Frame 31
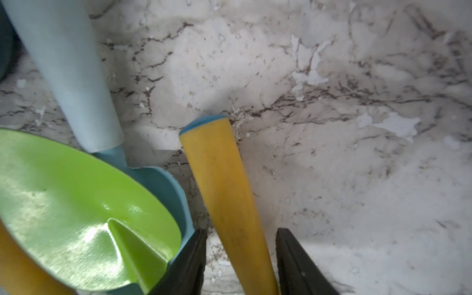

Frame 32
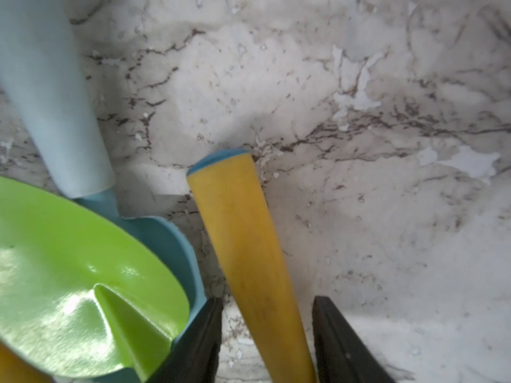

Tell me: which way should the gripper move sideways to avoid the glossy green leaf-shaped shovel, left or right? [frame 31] right
